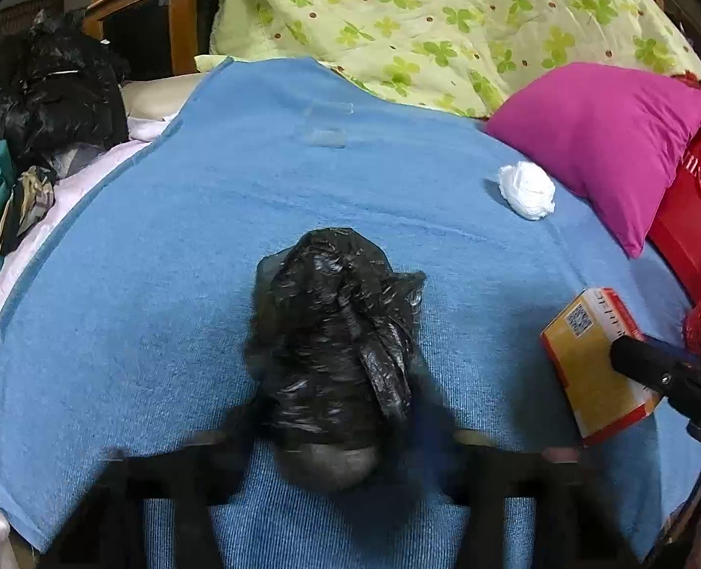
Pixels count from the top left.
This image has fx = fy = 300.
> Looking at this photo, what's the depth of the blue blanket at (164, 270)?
Approximately 18.2 cm.
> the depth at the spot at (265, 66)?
46.4 cm.
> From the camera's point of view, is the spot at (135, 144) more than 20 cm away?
yes
